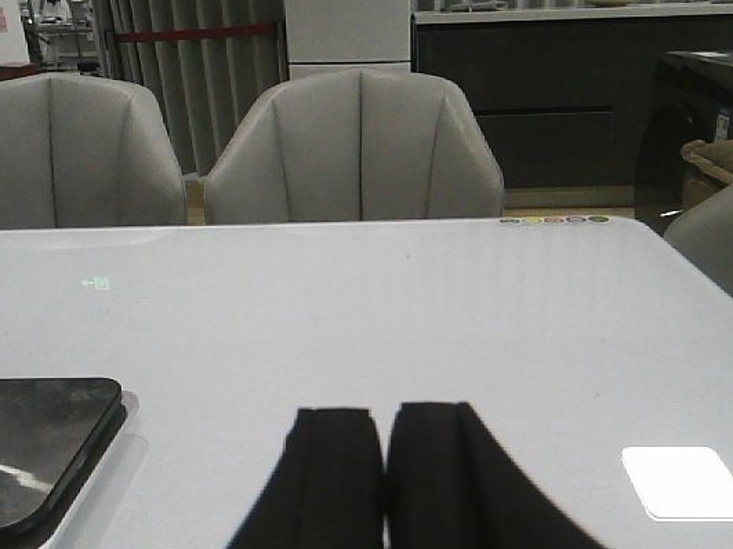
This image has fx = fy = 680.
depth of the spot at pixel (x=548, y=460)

Around 16.6 inches

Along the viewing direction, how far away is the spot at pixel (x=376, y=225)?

Around 33.9 inches

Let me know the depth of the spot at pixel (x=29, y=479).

Around 14.3 inches

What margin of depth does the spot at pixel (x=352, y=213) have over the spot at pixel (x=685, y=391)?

Around 26.6 inches

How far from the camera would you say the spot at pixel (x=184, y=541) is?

Around 14.4 inches

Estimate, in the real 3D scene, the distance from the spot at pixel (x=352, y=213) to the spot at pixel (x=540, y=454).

Around 30.7 inches

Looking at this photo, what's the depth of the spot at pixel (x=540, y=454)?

Around 16.7 inches

